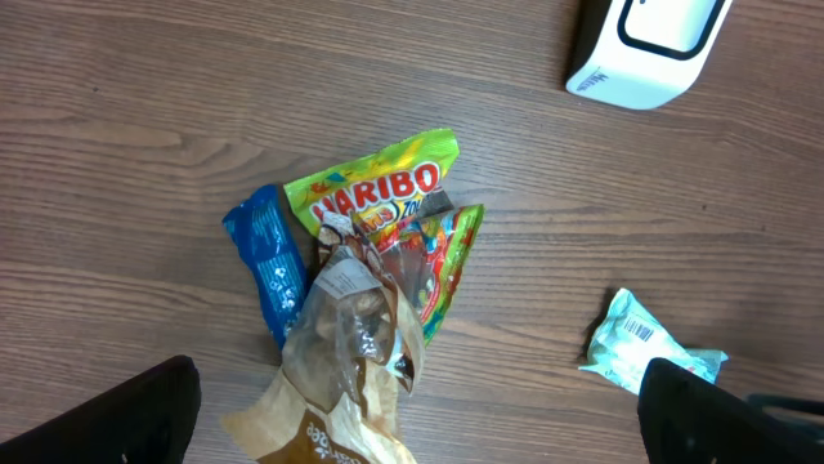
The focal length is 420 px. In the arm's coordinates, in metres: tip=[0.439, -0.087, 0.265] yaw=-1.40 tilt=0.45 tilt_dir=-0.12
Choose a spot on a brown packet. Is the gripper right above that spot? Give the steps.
Brown packet: at (322, 419)
Going straight down, the gripper lands at: (373, 273)
Error right in the image: about -0.033 m
Error up in the image: about -0.093 m
Image right, in the arm's axes = (cos(yaw), sin(yaw)) = (cos(-1.40), sin(-1.40)) = (0.170, -0.985)
Image up, in the arm's axes = (-sin(yaw), cos(yaw)) = (0.985, 0.170)
Move = error right * image right + error up * image up = -0.033 * (0.170, -0.985) + (-0.093) * (0.985, 0.170) = (-0.097, 0.017) m
Target = tip + move = (0.439, -0.087) + (-0.097, 0.017) = (0.342, -0.070) m
Length of the move = sqrt((-0.097)^2 + 0.017^2) = 0.098 m
Lined up (within 0.02 m)? 0.098 >= 0.02, so no
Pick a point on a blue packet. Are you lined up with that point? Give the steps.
Blue packet: at (252, 221)
Going straight down, the gripper lands at: (373, 273)
Error right in the image: about -0.085 m
Error up in the image: about 0.035 m
Image right, in the arm's axes = (cos(yaw), sin(yaw)) = (cos(-1.40), sin(-1.40)) = (0.170, -0.985)
Image up, in the arm's axes = (-sin(yaw), cos(yaw)) = (0.985, 0.170)
Move = error right * image right + error up * image up = -0.085 * (0.170, -0.985) + 0.035 * (0.985, 0.170) = (0.020, 0.090) m
Target = tip + move = (0.439, -0.087) + (0.020, 0.090) = (0.459, 0.003) m
Length of the move = sqrt(0.020^2 + 0.090^2) = 0.092 m
Lined up (within 0.02 m)? 0.092 >= 0.02, so no
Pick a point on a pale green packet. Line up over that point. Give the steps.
Pale green packet: at (634, 340)
Going straight down, the gripper lands at: (373, 273)
Error right in the image: about 0.230 m
Error up in the image: about -0.067 m
Image right, in the arm's axes = (cos(yaw), sin(yaw)) = (cos(-1.40), sin(-1.40)) = (0.170, -0.985)
Image up, in the arm's axes = (-sin(yaw), cos(yaw)) = (0.985, 0.170)
Move = error right * image right + error up * image up = 0.230 * (0.170, -0.985) + (-0.067) * (0.985, 0.170) = (-0.027, -0.238) m
Target = tip + move = (0.439, -0.087) + (-0.027, -0.238) = (0.412, -0.325) m
Length of the move = sqrt((-0.027)^2 + (-0.238)^2) = 0.240 m
Lined up before moving (within 0.02 m)? 0.240 >= 0.02, so no
